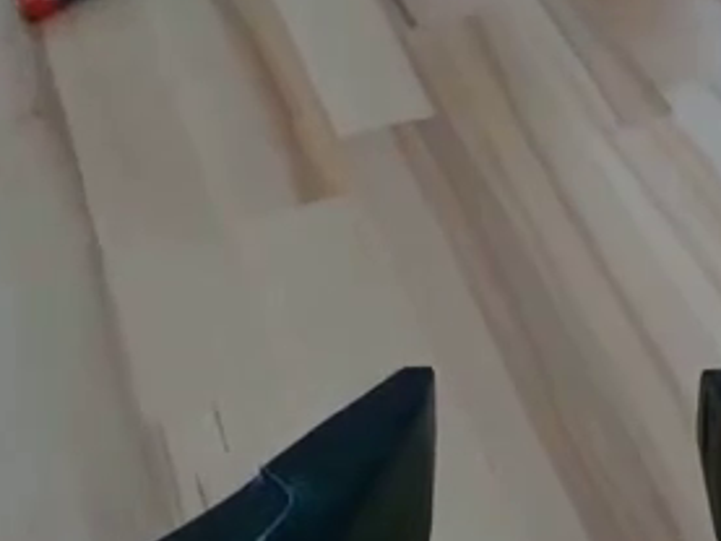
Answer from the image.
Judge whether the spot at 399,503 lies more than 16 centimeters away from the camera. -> No.
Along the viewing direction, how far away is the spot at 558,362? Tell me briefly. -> The depth of the spot at 558,362 is 27.8 centimeters.
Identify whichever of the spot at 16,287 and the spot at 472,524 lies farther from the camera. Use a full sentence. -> In terms of distance to the camera, between the spot at 16,287 and the spot at 472,524 the larger belongs to the spot at 16,287.
